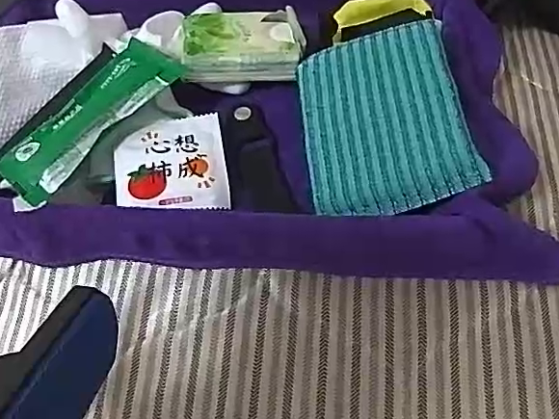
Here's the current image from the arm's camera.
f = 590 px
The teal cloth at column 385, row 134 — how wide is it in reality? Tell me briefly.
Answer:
Around 8.6 cm across.
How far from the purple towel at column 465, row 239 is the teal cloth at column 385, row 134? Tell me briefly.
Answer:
It comes to 6.8 cm.
